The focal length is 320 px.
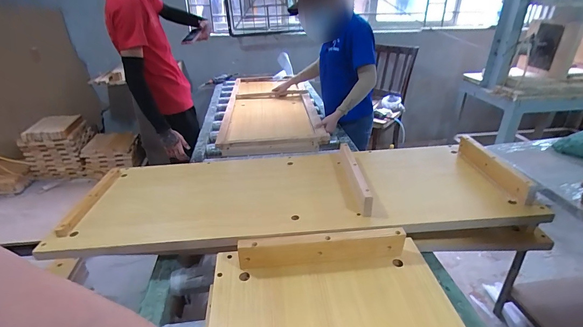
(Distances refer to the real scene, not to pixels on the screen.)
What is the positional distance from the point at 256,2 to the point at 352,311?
6.183ft

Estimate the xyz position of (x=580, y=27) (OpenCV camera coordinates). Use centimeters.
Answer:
(180.9, -85.1, 200.1)

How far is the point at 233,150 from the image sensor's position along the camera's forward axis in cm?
127.7

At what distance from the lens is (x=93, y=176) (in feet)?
7.21

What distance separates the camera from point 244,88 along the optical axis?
2097 mm

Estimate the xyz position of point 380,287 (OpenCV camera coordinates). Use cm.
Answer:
(15.7, 22.0, 56.7)

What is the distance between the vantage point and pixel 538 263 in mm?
1776

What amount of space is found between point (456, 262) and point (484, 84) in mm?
1446

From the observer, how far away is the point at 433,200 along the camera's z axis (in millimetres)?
817

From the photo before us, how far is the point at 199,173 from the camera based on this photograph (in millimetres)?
1014

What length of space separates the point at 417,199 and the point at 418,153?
256mm

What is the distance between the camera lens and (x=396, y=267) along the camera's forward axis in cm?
60.8

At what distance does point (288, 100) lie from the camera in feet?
6.36

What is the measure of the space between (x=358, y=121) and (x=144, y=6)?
3.324 feet

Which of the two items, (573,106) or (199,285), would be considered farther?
(573,106)

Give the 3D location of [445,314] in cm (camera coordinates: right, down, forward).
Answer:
(24.8, 24.3, 51.4)

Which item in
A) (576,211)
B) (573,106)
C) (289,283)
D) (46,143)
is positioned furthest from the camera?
(573,106)

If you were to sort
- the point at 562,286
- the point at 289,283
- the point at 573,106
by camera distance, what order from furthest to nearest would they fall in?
the point at 573,106, the point at 562,286, the point at 289,283

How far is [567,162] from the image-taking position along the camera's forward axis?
49.76 inches

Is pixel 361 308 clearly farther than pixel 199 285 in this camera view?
No

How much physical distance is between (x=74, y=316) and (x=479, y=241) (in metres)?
0.86

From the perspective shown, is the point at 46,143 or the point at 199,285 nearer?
the point at 199,285

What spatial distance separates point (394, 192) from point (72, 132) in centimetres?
209.3
